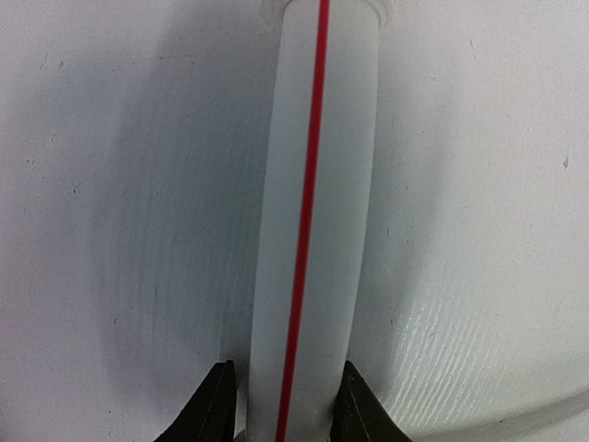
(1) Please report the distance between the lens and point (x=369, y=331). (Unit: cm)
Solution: 9.1cm.
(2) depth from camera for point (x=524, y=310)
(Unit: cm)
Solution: 9.2cm.
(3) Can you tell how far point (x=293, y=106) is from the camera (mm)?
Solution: 76mm.
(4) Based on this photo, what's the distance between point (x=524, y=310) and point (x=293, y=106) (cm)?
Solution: 11.0cm.
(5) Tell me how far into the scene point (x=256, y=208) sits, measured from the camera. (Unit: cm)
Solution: 8.7cm.
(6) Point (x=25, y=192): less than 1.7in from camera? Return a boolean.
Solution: False
